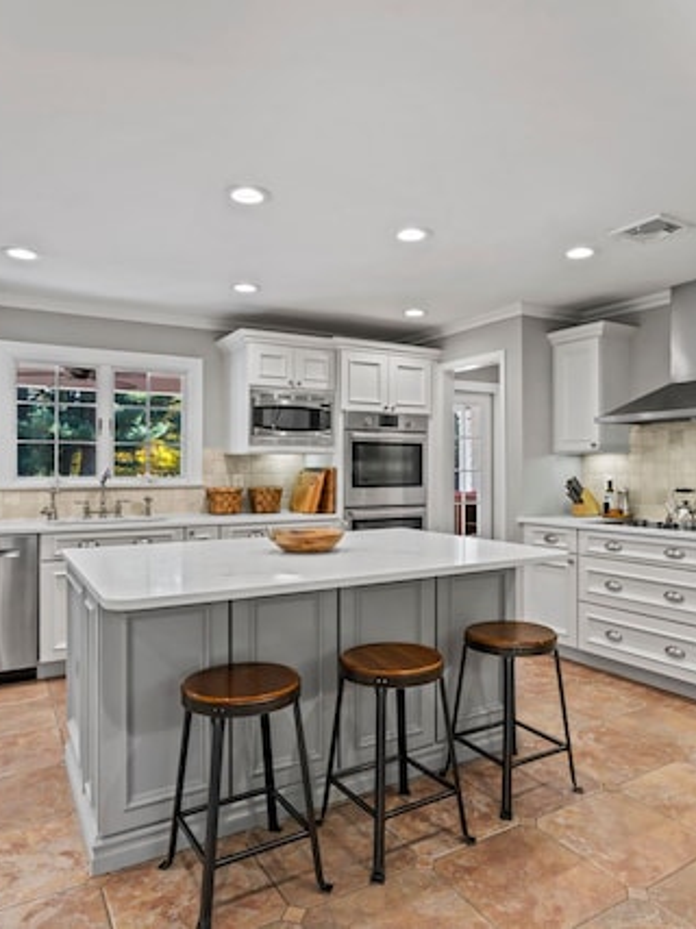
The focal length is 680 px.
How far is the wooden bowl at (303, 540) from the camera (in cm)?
281.4
